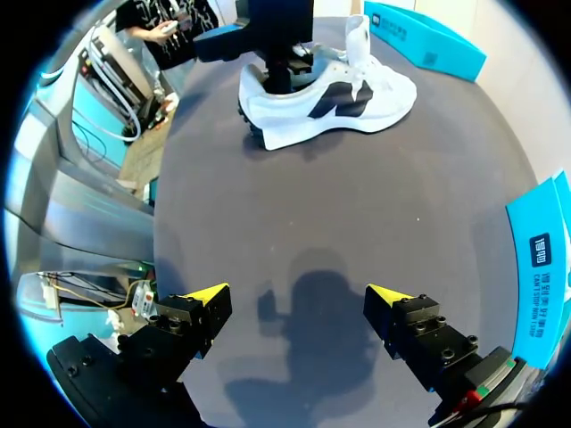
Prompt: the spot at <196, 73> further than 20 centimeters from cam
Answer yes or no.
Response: Yes.

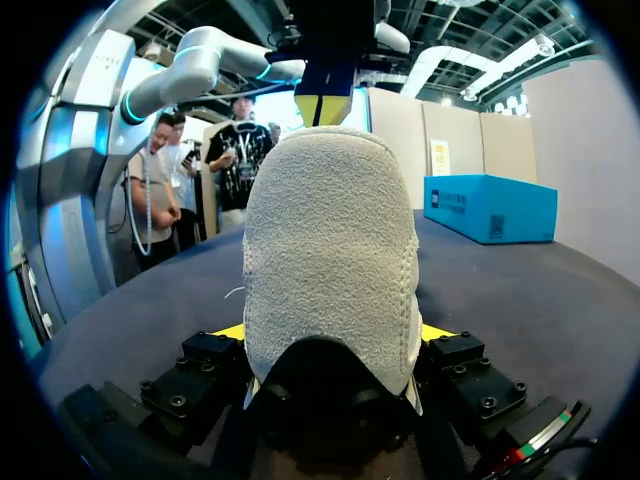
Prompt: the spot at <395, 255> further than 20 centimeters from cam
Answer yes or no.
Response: No.

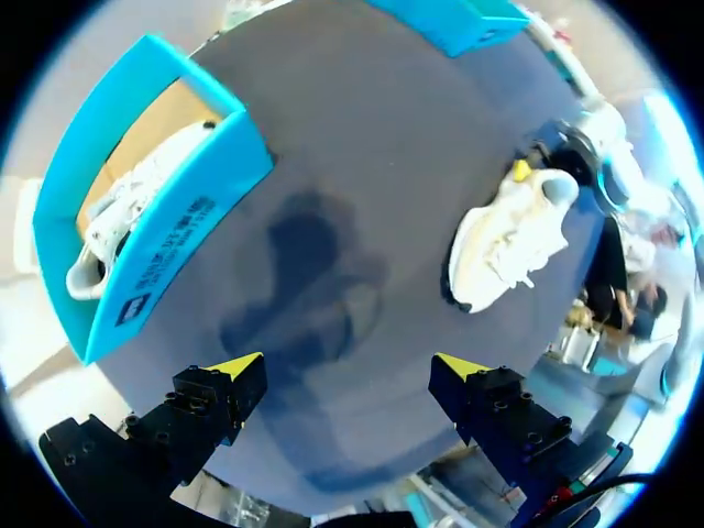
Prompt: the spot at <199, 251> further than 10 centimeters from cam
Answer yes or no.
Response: Yes.

